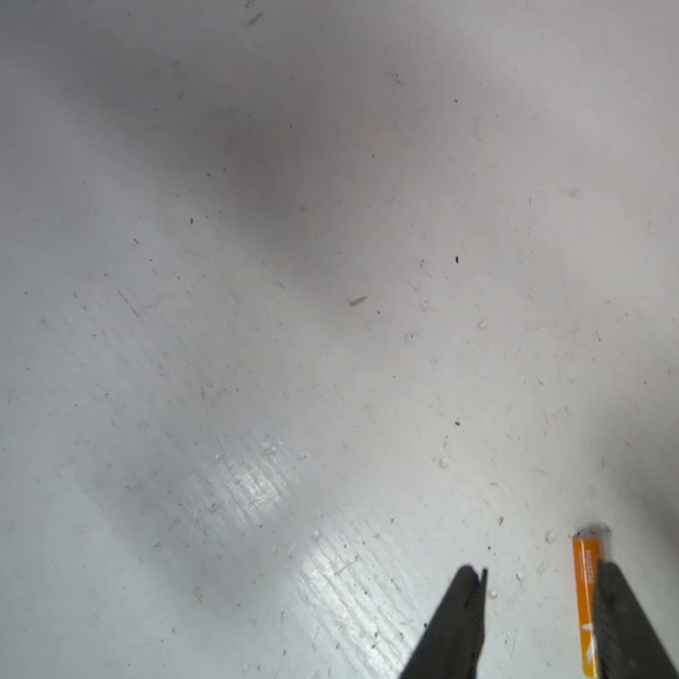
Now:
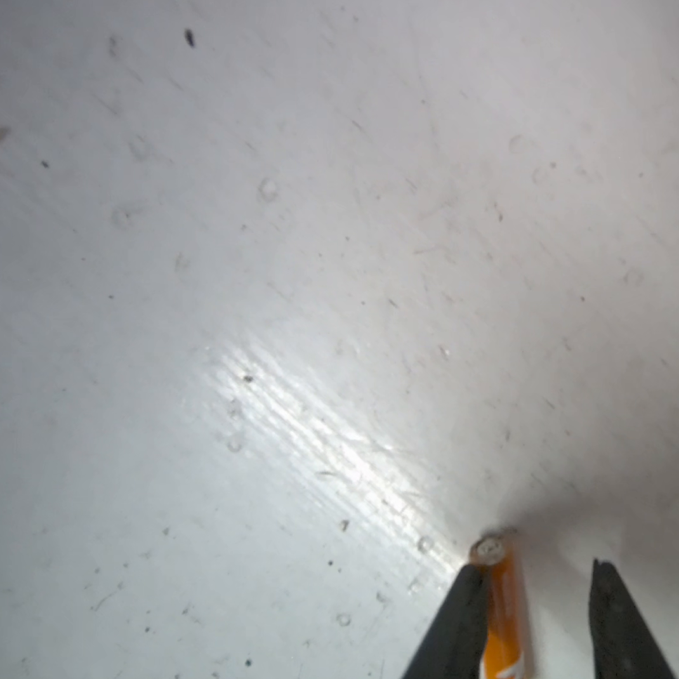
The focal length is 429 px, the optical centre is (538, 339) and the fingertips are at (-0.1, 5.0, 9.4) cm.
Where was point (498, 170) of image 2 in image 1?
[598, 316]
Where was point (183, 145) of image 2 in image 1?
[445, 304]
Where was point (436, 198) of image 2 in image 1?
[566, 329]
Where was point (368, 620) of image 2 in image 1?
[509, 594]
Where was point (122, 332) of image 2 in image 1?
[395, 395]
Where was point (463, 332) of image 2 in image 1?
[578, 400]
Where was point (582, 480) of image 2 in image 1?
[650, 496]
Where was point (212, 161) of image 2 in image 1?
[458, 311]
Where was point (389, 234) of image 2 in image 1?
[541, 347]
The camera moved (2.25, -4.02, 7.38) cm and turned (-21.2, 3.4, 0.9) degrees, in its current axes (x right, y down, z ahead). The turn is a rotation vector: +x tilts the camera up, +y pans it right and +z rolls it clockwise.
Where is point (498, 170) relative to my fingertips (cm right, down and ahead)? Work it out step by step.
Same point in image 1: (598, 316)
Lens distortion: small
With the camera's turn undone = (598, 316) rotated by (21.2, -3.4, -0.9) degrees = (575, 145)
Shift in x = 575 - 498 = 77 px
Pixels from centre = 575 - 538 = 37 px
Depth = (focal length * move right - pixels from centre * move ahead) / shift = (429 * 2.25 - 37 * 7.38) / 77 = (965.25 - 273.06) / 77 = 692.19 / 77 = 9.0 cm
Right of the camera: about -0.8 cm
Down from the camera: about -3.3 cm
Offset = (right, down, depth) - fingertips = (-0.8, -3.3, 9.0) - (-0.1, 5.0, 9.4) = (-0.7, -8.3, -0.4) cm
Between the fingers? no
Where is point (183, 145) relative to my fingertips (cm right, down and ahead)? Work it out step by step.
Same point in image 1: (445, 304)
Lens distortion: small
With the camera's turn undone = (445, 304) rotated by (21.2, -3.4, -0.9) degrees = (404, 131)
Shift in x = 404 - 183 = 221 px
Pixels from centre = 404 - 538 = -134 px
Depth = (focal length * move right - pixels from centre * move ahead) / shift = (429 * 2.25 - (-134) * 7.38) / 221 = (965.25 - (-988.92)) / 221 = 1954.17 / 221 = 8.8 cm
Right of the camera: about -7.3 cm
Down from the camera: about -3.8 cm
Offset = (right, down, depth) - fingertips = (-7.3, -3.8, 8.8) - (-0.1, 5.0, 9.4) = (-7.2, -8.8, -0.6) cm
Between the fingers? no
